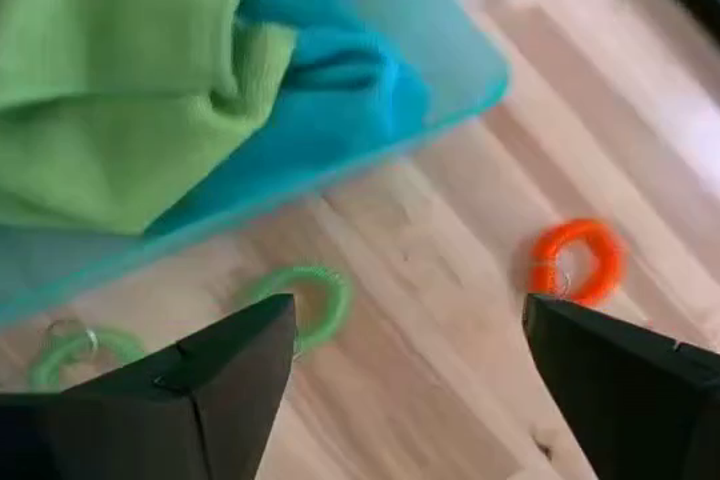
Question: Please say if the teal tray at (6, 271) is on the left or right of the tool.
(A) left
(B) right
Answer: A

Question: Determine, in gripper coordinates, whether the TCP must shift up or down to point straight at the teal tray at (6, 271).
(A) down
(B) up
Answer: A

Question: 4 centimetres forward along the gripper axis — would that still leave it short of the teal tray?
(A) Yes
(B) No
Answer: A

